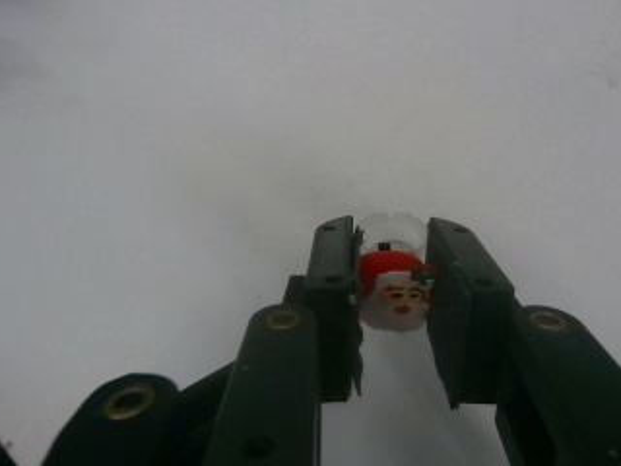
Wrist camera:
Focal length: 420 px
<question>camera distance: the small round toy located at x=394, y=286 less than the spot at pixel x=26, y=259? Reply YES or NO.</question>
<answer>YES</answer>
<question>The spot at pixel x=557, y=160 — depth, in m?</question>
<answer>0.165 metres</answer>
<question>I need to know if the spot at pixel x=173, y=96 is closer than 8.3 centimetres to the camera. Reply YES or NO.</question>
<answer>NO</answer>
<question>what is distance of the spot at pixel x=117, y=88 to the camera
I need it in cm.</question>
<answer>19.6 centimetres</answer>
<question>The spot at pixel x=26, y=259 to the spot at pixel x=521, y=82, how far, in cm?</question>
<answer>21.5 centimetres</answer>
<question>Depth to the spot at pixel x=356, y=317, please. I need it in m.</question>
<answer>0.081 metres</answer>
